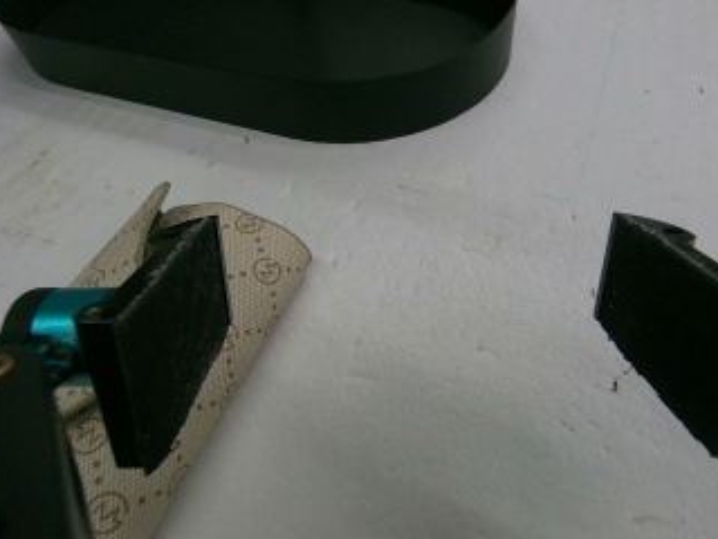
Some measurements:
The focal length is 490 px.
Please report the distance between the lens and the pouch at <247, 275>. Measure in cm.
14.6 cm
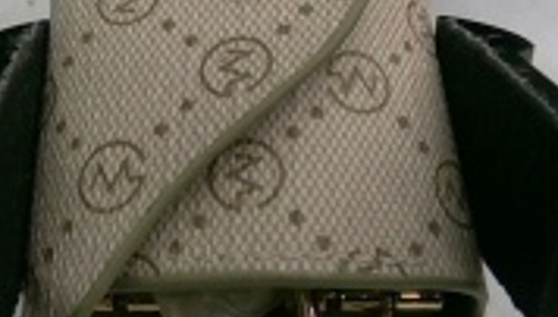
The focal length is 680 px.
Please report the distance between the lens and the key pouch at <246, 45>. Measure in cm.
8.7 cm
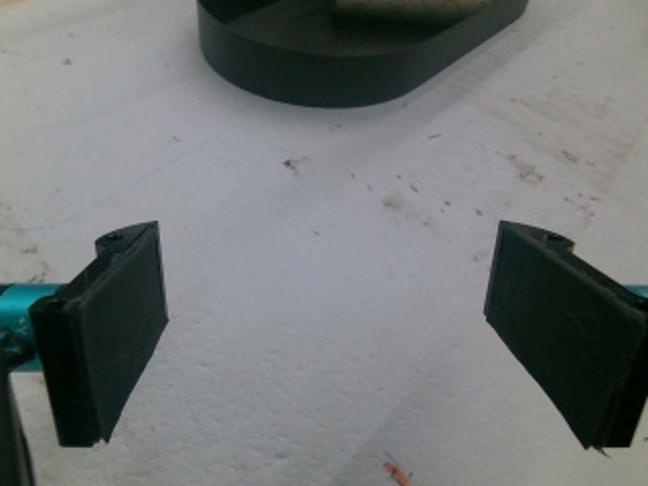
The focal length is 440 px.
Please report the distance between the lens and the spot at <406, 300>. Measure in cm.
16.8 cm
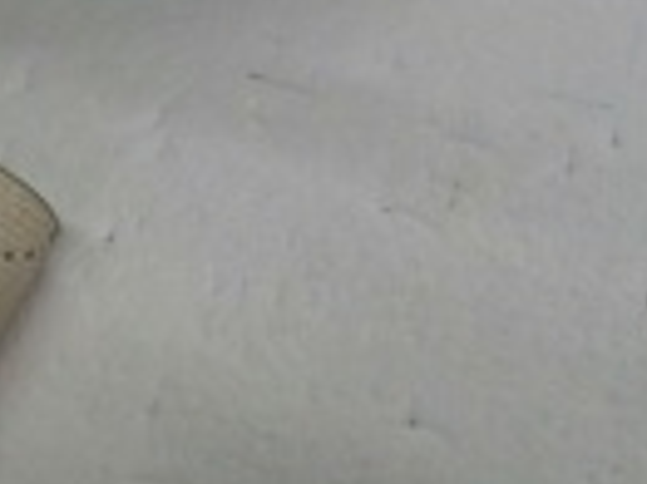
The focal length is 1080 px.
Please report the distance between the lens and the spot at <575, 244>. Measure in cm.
17.3 cm
